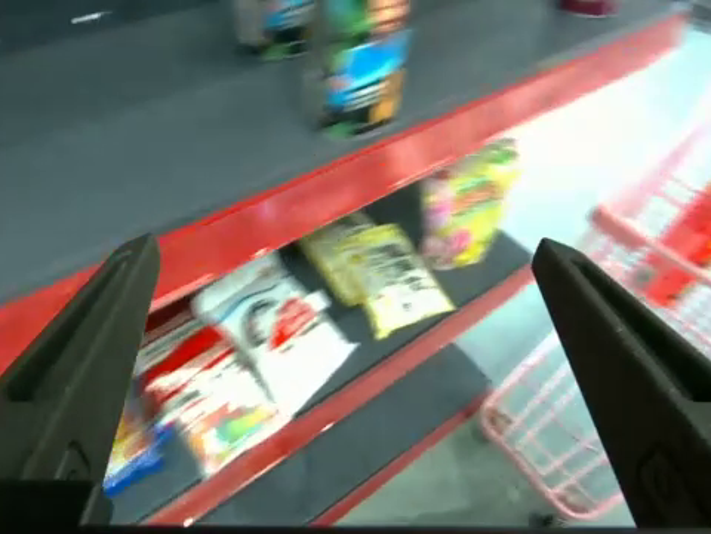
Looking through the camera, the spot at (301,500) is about 95.5 centimeters away.
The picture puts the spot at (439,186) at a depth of 73.5 centimeters.
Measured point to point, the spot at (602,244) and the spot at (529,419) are 65.2 centimeters apart.
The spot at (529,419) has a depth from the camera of 119.0 centimeters.
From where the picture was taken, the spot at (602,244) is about 67.8 centimeters away.
